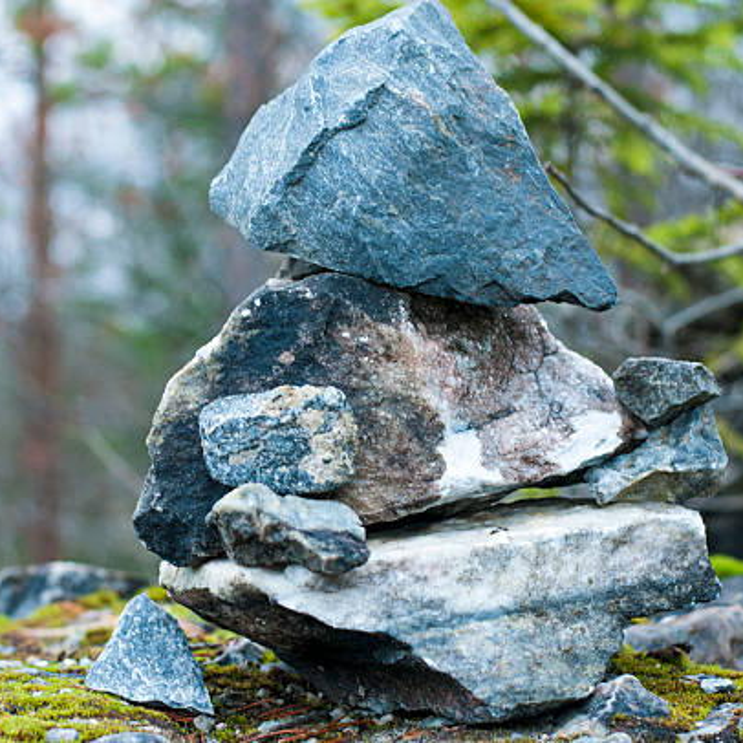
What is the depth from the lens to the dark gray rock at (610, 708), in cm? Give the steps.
Opposite edges: (557, 742), (642, 684)
Actual span parallel to the image plane: about 33.1 cm
Apparent span = sqrt((642 - 557)^2 + (742 - 684)^2) = 103 px
Focal length: about 950 px
Distance = focal length * actual span / apparent span = 950 * 33.1 / 103 = 305.3 cm
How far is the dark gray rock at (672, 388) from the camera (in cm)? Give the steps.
Opposite edges: (616, 392), (720, 392)
Actual span parallel to the image plane: about 37.0 cm
Apparent span = 720 - 616 = 104 px
Distance = focal length * actual span / apparent span = 950 * 37.0 / 104 = 338.0 cm
